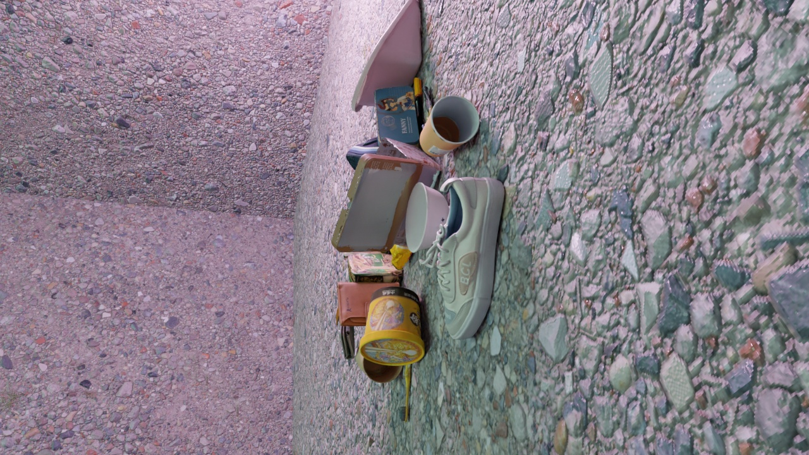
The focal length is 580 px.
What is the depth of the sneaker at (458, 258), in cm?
82.3
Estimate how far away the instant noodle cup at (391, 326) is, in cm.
107.8
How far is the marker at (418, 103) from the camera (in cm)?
121.5
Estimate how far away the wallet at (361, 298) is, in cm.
117.6
